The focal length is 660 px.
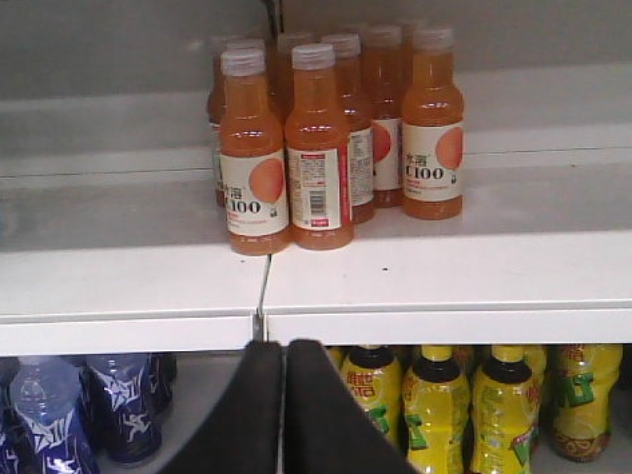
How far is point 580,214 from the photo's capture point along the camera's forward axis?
0.708 metres

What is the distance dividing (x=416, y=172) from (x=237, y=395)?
0.627 m

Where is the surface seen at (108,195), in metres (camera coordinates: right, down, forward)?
(-0.267, -0.053, 0.838)

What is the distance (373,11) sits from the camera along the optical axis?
0.796 meters

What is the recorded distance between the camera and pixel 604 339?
1.806 feet

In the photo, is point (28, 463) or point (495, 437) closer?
point (495, 437)

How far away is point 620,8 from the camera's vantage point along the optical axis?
2.552 feet

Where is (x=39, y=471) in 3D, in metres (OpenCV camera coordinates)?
(-0.306, 0.260, 0.726)

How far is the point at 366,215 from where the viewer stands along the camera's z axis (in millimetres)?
718

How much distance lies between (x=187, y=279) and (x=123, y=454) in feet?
1.009

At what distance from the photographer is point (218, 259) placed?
656 millimetres

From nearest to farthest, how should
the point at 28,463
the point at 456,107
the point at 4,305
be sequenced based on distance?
the point at 4,305, the point at 456,107, the point at 28,463

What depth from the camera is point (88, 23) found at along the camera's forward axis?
798mm

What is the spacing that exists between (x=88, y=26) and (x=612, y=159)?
2.193ft

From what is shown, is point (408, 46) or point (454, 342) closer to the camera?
point (454, 342)

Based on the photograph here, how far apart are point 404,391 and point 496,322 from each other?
0.586 ft

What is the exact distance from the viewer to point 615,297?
1.829 feet

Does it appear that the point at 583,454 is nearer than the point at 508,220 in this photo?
No

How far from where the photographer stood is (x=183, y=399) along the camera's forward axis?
0.922m

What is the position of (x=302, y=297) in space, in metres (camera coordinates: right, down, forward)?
(-0.012, 0.053, 0.581)

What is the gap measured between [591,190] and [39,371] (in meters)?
0.638

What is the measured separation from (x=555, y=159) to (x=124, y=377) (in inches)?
23.25

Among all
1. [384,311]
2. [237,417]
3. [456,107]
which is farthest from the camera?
[456,107]
